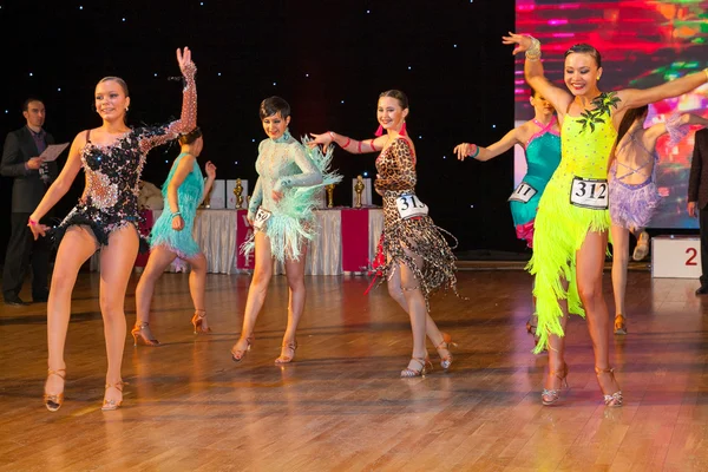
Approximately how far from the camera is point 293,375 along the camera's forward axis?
205 inches

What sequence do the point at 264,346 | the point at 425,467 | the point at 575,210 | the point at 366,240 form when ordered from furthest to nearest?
the point at 366,240 → the point at 264,346 → the point at 575,210 → the point at 425,467

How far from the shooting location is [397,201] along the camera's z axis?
5.17 metres

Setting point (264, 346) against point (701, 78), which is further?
point (264, 346)

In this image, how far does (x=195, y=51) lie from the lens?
1249cm

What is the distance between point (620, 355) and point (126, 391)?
2.71m

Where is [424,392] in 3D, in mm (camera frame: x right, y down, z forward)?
(332, 740, 4762)

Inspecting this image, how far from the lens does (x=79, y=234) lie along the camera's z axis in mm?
4410

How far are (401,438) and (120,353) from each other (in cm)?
143

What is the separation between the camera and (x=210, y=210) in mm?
10688

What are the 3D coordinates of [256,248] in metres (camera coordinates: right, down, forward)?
(-0.54, 0.07, 5.56)

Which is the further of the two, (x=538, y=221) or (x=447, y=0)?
(x=447, y=0)

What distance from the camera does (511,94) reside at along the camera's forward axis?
38.4ft

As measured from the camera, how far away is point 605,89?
35.7 ft

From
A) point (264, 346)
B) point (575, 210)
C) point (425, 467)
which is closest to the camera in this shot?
point (425, 467)

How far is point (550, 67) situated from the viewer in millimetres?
11055

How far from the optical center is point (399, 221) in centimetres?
517

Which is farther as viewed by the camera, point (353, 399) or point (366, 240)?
point (366, 240)

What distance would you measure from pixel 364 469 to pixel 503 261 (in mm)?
8051

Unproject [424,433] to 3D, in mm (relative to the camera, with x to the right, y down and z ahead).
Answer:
(279, 785, 3996)

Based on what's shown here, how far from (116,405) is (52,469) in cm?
90

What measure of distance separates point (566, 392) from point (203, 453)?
1847mm

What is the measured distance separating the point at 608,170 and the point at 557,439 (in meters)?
1.20
